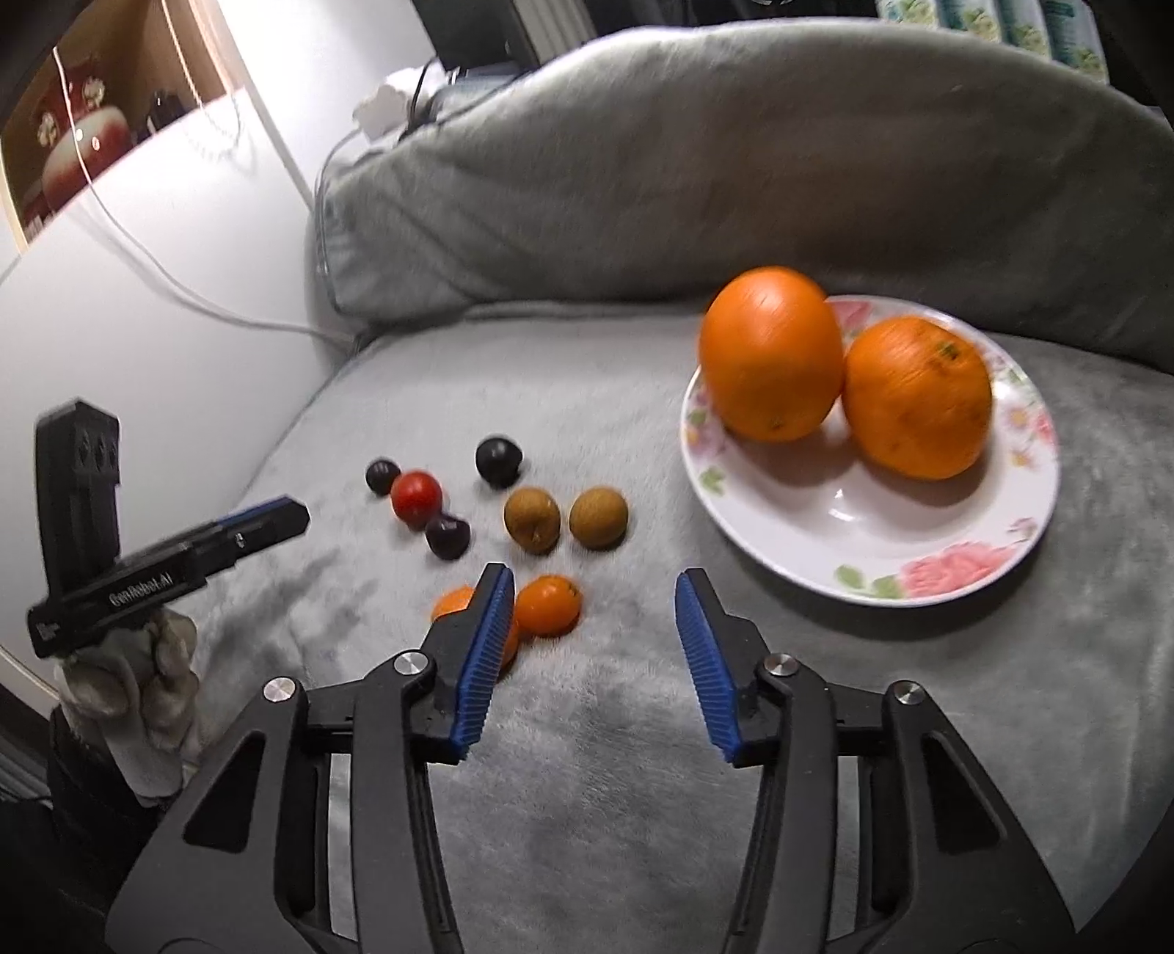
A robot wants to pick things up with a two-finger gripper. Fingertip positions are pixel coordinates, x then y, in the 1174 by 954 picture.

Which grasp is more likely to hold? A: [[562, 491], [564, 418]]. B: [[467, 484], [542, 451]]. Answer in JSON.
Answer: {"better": "B", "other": "misses"}

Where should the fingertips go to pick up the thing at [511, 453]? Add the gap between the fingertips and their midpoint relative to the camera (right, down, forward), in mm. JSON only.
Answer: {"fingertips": [[473, 493], [528, 440]], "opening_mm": 45, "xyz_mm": [-50, 1, 254]}

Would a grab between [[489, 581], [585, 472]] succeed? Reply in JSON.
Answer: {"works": true}

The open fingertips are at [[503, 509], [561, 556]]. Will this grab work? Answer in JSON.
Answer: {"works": true}

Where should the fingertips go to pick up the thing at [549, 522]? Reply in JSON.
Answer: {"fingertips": [[537, 484], [539, 572]]}

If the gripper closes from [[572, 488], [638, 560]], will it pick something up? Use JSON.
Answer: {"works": true}

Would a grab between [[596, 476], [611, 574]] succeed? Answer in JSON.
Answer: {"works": true}

